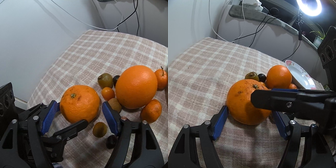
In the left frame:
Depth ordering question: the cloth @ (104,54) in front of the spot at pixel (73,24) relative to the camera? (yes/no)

Yes.

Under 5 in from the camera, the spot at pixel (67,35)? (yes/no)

No.

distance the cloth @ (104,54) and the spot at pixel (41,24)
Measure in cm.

26.2 cm.

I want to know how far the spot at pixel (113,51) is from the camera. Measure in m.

0.200 m.

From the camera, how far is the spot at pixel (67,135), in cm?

8.0 cm.

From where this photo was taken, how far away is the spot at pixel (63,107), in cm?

12.5 cm.

